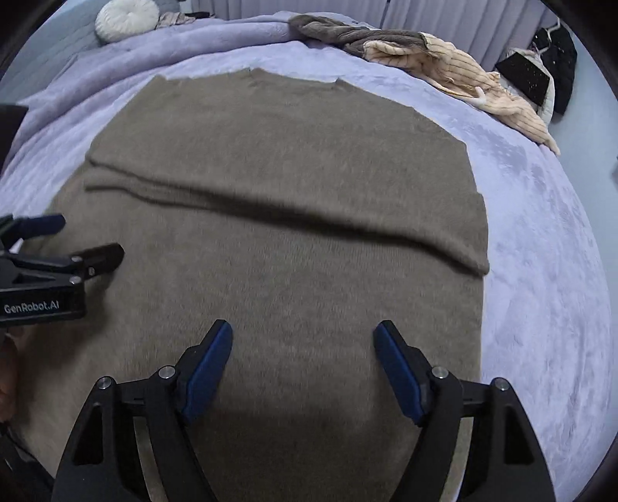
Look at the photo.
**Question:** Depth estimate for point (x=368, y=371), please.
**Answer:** 11.0 centimetres

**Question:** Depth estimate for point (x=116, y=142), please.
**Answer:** 17.0 centimetres

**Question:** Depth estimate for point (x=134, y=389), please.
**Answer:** 6.2 centimetres

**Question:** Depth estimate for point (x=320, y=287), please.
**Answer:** 12.9 centimetres

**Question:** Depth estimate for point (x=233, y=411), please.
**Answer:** 9.5 centimetres

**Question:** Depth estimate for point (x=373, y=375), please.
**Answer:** 10.9 centimetres

